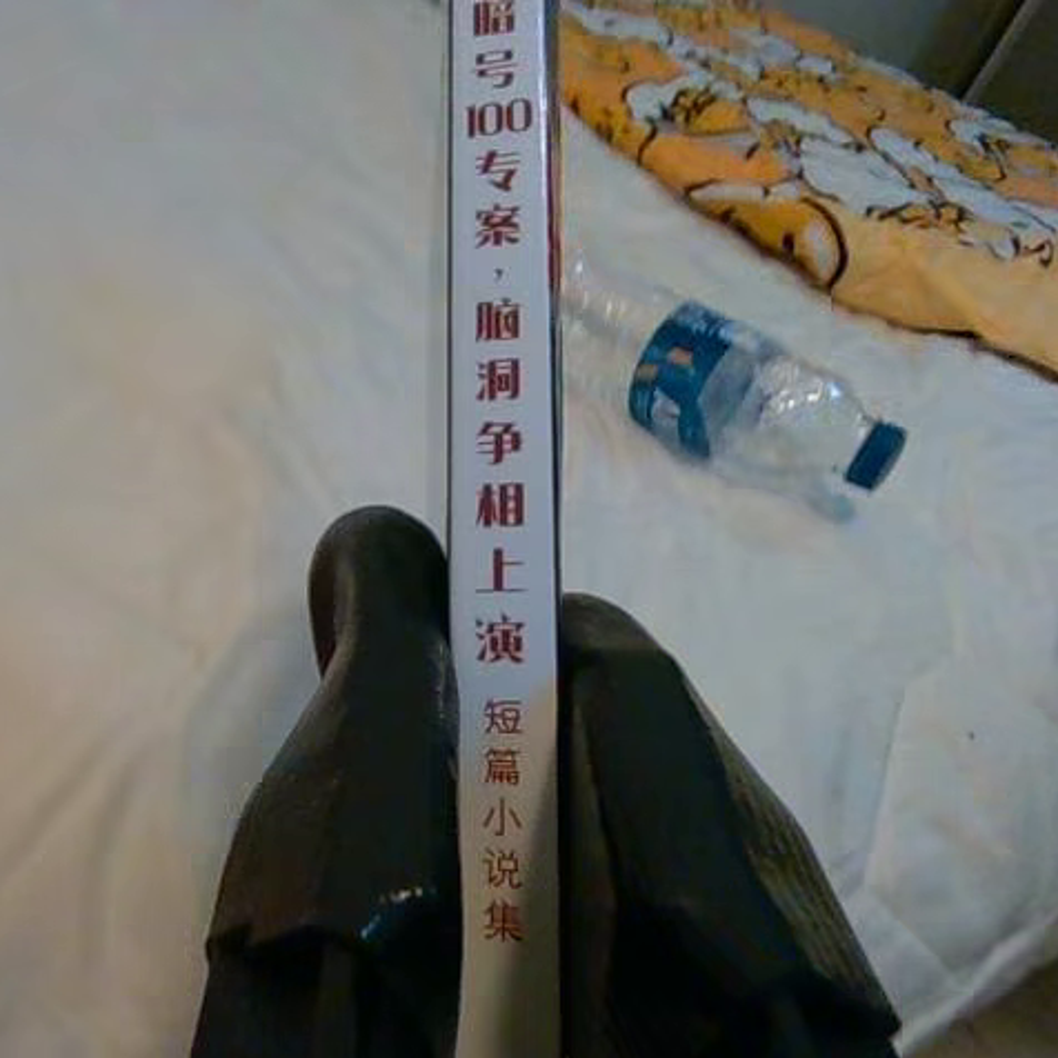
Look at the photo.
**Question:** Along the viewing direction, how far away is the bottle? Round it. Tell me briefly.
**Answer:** The camera is 41 centimetres from the bottle.

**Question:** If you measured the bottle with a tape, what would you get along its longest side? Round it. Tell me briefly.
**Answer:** Approximately 18 centimetres.

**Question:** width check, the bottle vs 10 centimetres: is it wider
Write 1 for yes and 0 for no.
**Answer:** 0

